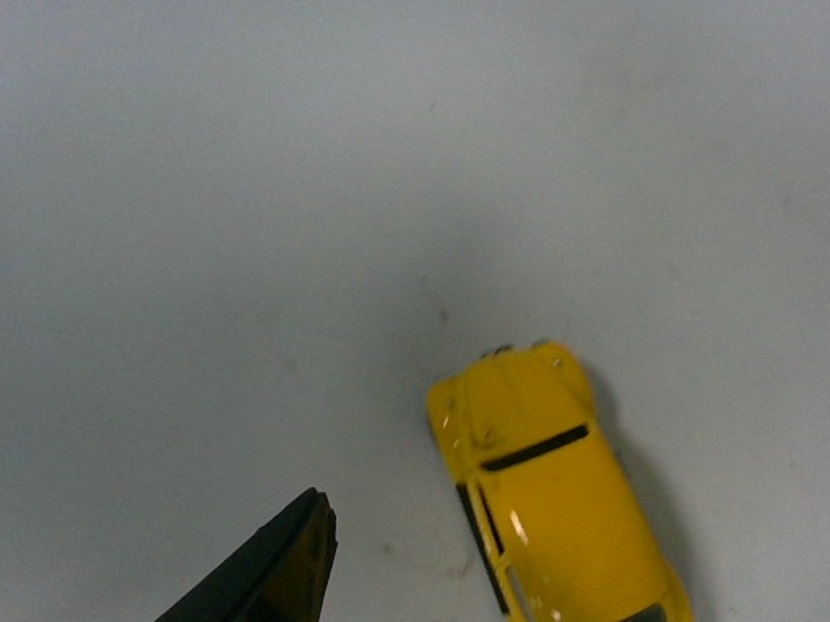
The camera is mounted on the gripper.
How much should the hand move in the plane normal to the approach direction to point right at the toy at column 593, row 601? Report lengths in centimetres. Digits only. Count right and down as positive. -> (1.3, 6.9)
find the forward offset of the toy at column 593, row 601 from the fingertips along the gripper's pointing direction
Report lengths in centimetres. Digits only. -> 3.5
